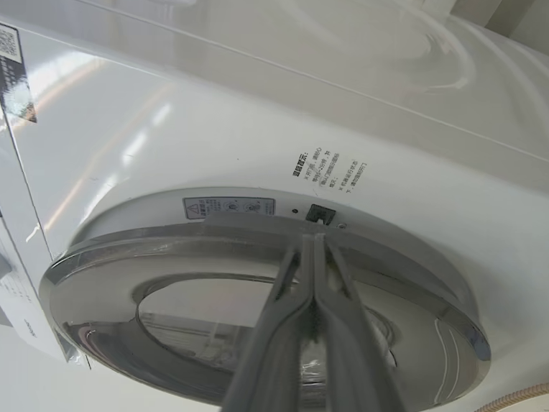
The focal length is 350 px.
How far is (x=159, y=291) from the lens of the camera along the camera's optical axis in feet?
0.946

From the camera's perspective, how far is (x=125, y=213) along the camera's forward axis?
283 millimetres

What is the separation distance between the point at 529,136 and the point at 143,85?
294 mm

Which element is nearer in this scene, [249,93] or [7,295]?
[249,93]

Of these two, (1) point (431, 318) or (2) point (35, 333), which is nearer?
(1) point (431, 318)

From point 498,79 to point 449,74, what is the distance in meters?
0.076

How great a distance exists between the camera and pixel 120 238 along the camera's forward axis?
238 millimetres

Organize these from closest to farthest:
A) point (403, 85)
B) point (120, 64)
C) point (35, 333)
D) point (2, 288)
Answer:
point (120, 64) < point (403, 85) < point (2, 288) < point (35, 333)

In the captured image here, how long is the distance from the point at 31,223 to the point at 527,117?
456 mm

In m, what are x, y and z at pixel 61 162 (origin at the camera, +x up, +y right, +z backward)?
(0.032, -0.154, -0.265)

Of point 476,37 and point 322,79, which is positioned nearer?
point 322,79

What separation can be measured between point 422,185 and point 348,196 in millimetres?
50

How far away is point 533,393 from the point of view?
42.0 centimetres

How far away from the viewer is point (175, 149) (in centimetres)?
23.7

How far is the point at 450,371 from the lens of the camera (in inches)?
11.03

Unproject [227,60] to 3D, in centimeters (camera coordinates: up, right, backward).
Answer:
(9.4, -3.0, -22.7)

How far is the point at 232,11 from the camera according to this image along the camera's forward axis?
27.2cm

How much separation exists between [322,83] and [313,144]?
0.051 m

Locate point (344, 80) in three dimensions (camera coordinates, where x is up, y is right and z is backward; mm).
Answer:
(90, 50, -249)

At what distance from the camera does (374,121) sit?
227mm

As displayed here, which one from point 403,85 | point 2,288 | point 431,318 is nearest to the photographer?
point 431,318

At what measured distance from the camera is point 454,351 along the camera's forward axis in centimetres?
25.9

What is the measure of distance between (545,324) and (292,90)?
0.356 meters
